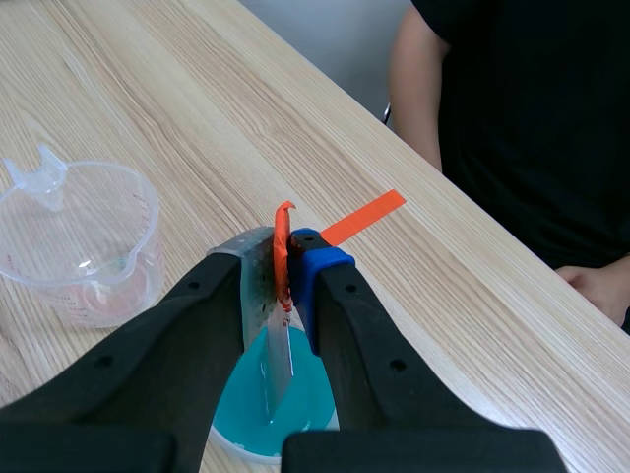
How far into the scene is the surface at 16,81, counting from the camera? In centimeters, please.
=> 40.1 cm
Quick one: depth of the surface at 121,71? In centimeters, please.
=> 43.5 cm
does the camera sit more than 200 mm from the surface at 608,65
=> yes
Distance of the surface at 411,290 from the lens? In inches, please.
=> 13.2 in
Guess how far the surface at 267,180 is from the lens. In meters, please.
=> 0.380 m
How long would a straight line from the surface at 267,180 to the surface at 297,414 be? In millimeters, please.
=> 217 mm
